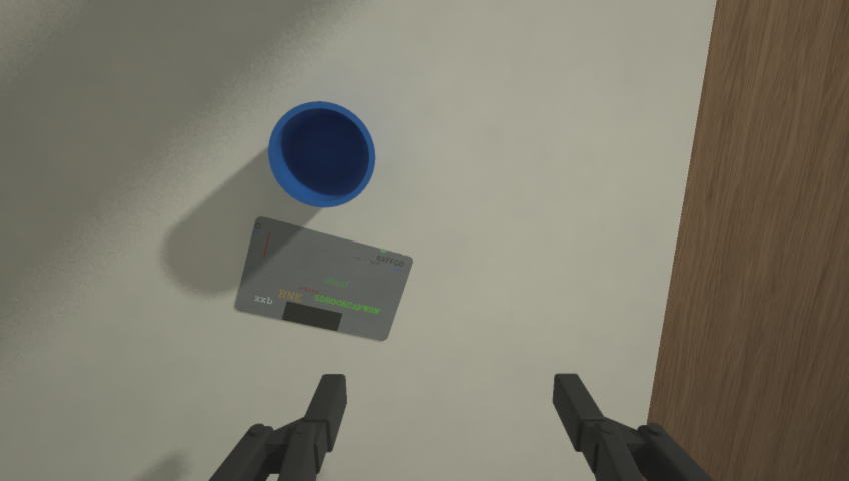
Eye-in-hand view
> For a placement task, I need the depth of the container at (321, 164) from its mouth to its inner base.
4.0 centimeters
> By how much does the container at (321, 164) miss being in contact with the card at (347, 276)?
2.5 centimeters
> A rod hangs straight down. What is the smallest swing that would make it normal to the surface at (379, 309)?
0°
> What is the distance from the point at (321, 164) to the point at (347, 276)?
6.2 centimeters
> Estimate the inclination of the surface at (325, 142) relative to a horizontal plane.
0°
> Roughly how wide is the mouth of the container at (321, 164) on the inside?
3.6 centimeters
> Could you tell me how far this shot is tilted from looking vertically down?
19°
